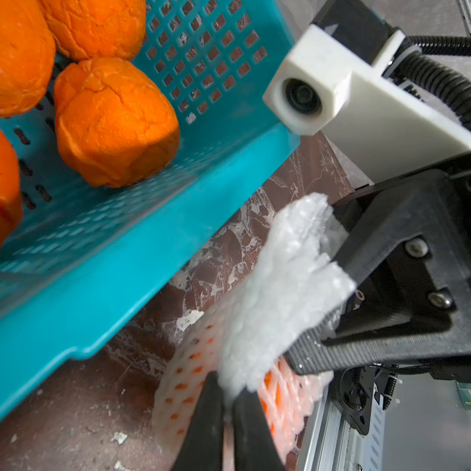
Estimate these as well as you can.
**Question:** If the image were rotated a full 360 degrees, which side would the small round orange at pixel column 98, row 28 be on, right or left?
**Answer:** Left

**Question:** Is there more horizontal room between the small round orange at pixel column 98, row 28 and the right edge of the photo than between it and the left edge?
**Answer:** Yes

